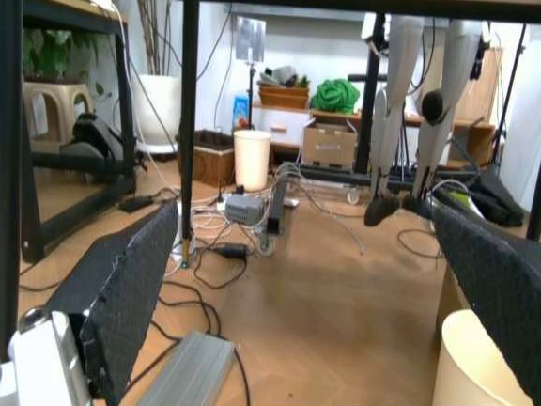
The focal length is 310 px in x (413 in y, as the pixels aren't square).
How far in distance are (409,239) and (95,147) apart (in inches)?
72.09

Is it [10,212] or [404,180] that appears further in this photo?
[404,180]

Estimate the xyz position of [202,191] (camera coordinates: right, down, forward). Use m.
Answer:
(-0.425, -0.055, 1.927)

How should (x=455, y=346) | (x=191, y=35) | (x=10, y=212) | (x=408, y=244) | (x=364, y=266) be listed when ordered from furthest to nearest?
(x=408, y=244), (x=364, y=266), (x=191, y=35), (x=455, y=346), (x=10, y=212)

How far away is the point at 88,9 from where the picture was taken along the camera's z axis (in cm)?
132.5

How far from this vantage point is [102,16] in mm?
1420

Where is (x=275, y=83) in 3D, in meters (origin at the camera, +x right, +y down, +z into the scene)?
(0.045, -0.686, 2.332)

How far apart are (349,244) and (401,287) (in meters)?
0.318

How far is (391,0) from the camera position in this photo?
2.748 ft

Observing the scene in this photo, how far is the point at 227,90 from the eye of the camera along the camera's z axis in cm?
266.7

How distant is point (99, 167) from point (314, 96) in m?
1.556

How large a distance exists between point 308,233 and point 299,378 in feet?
2.556

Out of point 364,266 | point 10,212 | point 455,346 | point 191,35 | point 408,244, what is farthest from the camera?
point 408,244

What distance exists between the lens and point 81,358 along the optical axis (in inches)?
2.48

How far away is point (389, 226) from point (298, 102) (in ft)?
3.342

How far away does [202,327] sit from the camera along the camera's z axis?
3.057 feet

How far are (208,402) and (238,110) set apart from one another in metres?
2.047

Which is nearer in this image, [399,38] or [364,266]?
[399,38]

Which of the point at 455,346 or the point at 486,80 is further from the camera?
the point at 486,80

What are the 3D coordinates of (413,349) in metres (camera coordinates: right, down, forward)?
(0.440, 0.335, 0.913)

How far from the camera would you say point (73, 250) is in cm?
123.7

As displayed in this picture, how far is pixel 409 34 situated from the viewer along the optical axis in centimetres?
98.1

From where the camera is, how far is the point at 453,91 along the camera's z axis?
110.4cm
